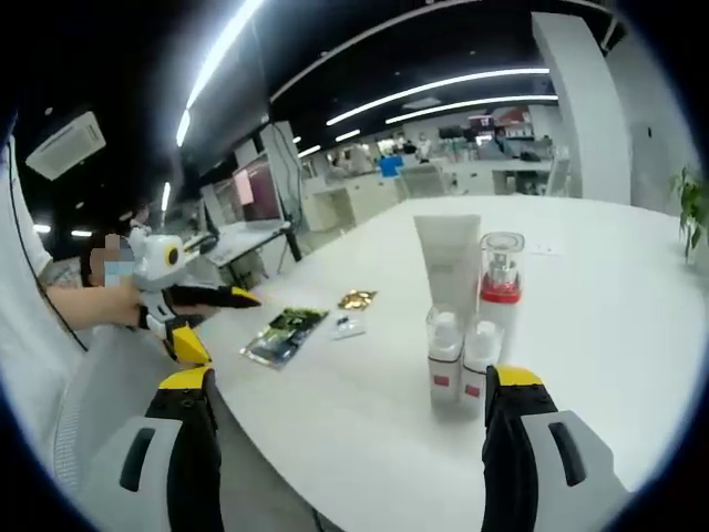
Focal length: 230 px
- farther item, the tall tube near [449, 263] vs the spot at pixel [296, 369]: the spot at pixel [296, 369]
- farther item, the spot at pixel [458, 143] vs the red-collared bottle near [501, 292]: the spot at pixel [458, 143]
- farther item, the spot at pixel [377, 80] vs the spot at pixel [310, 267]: the spot at pixel [377, 80]
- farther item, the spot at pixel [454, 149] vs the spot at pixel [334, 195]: the spot at pixel [454, 149]
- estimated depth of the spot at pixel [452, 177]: 2.16 meters
